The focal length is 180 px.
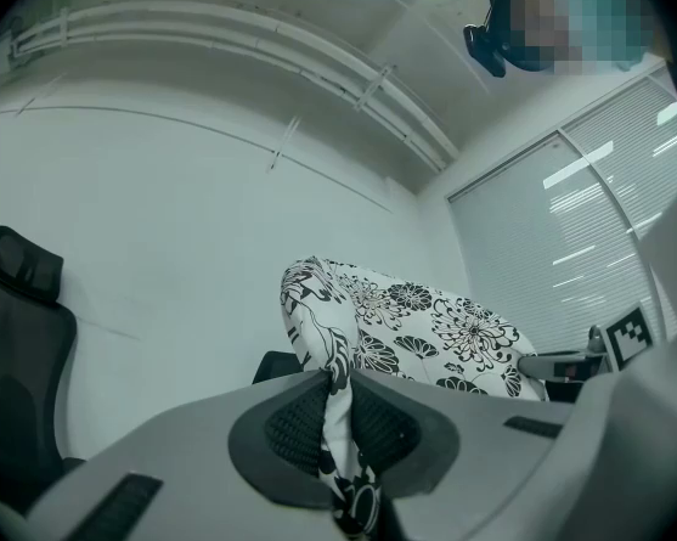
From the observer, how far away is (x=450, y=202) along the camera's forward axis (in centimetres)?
79.0

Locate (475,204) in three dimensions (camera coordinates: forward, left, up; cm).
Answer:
(72.3, -63.7, 31.1)

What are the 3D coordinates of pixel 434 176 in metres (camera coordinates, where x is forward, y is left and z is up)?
(0.729, -0.429, 0.422)

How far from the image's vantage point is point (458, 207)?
0.785 metres

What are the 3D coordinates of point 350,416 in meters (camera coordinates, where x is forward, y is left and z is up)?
(0.083, -0.007, -0.079)

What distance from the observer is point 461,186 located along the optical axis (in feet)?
2.415

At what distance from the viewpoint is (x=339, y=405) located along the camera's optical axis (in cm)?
8.5

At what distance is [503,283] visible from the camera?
1.805ft

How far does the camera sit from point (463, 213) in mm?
761

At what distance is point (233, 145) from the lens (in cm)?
41.8

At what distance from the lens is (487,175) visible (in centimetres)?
70.1

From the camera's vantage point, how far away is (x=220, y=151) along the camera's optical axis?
1.313ft
